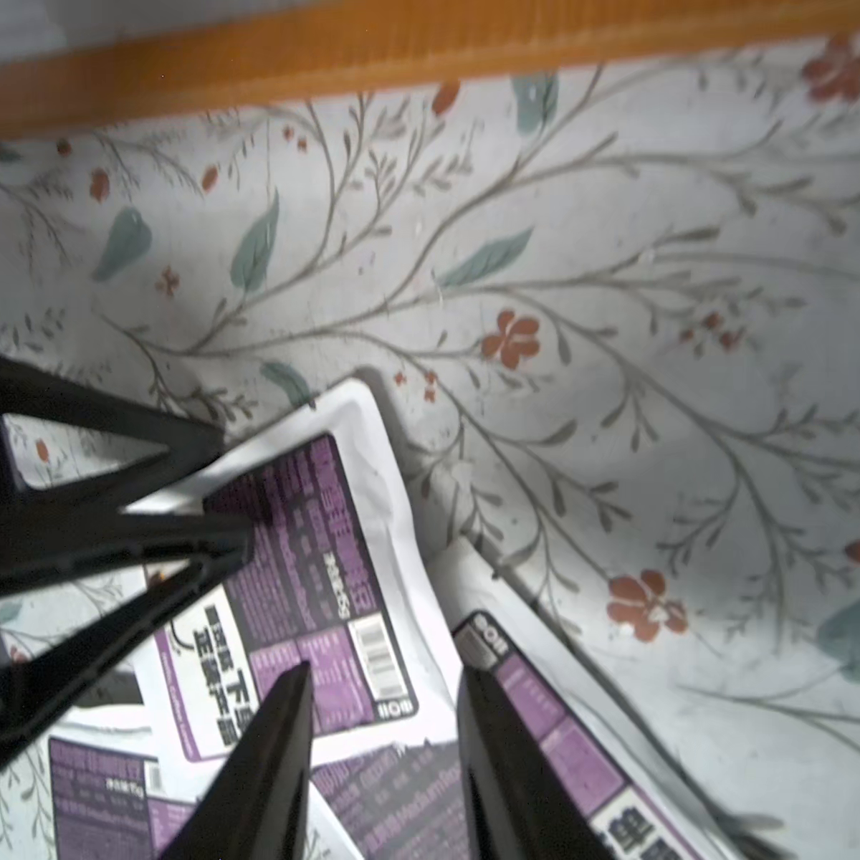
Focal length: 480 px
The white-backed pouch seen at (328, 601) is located 6.4 centimeters from the end effector's fingertips.
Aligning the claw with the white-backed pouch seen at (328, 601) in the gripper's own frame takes 2.1 centimeters left and 3.0 centimeters down.
